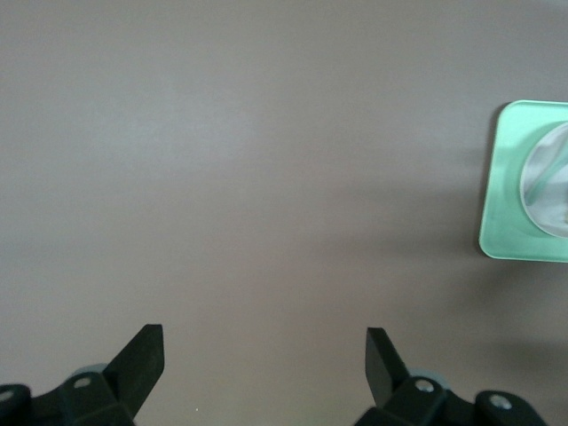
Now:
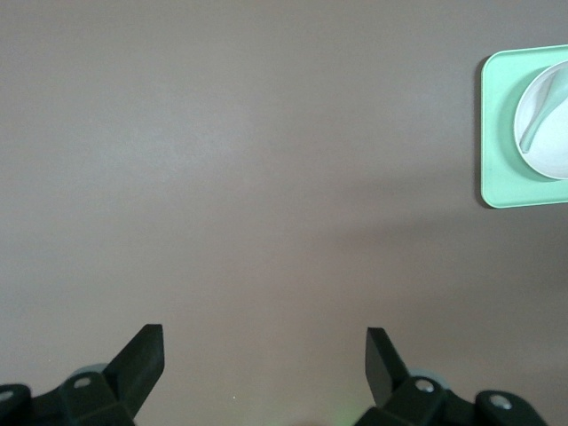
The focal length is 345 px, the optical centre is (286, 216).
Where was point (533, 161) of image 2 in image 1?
[535, 215]
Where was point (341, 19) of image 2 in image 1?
[364, 41]
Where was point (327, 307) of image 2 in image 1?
[305, 331]
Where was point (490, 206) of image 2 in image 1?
[485, 254]
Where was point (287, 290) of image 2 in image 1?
[268, 309]
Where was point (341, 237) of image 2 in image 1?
[330, 263]
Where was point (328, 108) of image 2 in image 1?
[337, 130]
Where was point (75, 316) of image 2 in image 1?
[44, 304]
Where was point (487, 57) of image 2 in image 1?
[507, 103]
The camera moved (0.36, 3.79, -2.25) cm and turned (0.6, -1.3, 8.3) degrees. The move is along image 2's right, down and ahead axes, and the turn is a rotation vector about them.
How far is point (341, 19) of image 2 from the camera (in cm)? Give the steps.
In image 1: (364, 41)
Lens distortion: small
Corrected for the turn = (364, 41) rotated by (-0.6, 1.3, -8.3) degrees = (346, 35)
Disparity in y = 35 − 19 = 16 px
Pixels from centre = 35 − 216 = -181 px
Depth = (focal length × move down − pixels from centre × move ahead) ÷ disparity = (345 × 3.79 − (-181) × (-2.25)) ÷ 16 = (1307.55 − 407.25) ÷ 16 = 900.3 ÷ 16 = 56.3 cm
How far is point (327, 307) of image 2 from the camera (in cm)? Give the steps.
In image 1: (305, 331)
Lens distortion: small
Corrected for the turn = (305, 331) rotated by (-0.6, 1.3, -8.3) degrees = (330, 331)
Disparity in y = 331 − 307 = 24 px
Pixels from centre = 331 − 216 = 115 px
Depth = (focal length × move down − pixels from centre × move ahead) ÷ disparity = (345 × 3.79 − 115 × (-2.25)) ÷ 24 = (1307.55 − (-258.75)) ÷ 24 = 1566.3 ÷ 24 = 65.3 cm
